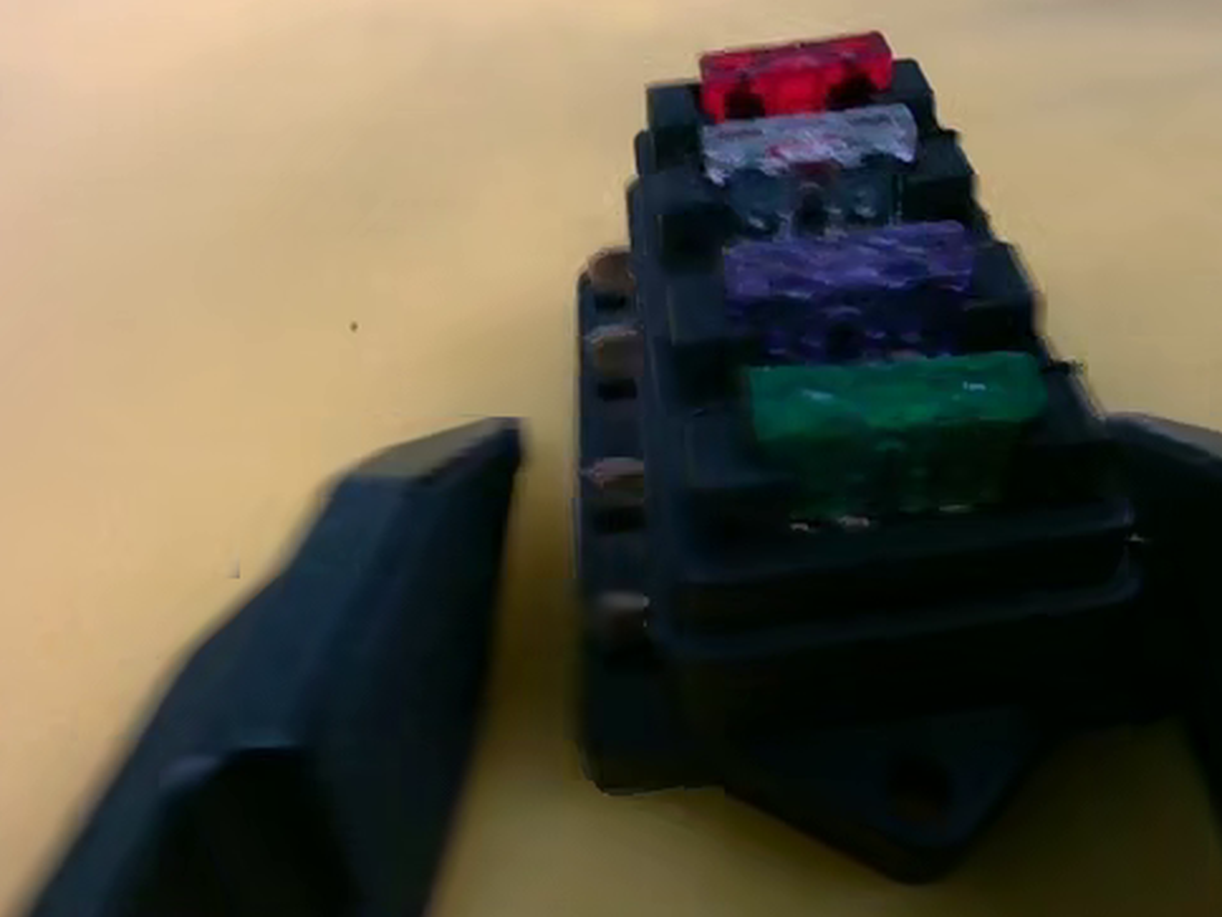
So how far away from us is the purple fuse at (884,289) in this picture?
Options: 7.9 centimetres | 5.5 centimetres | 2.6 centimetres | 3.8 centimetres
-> 7.9 centimetres
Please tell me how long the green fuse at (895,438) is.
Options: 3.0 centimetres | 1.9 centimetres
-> 1.9 centimetres
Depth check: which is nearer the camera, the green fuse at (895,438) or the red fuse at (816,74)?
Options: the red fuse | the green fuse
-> the green fuse
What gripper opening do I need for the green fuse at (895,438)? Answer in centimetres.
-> 1.1 centimetres.
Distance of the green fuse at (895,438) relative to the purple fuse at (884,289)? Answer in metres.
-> 0.014 metres.
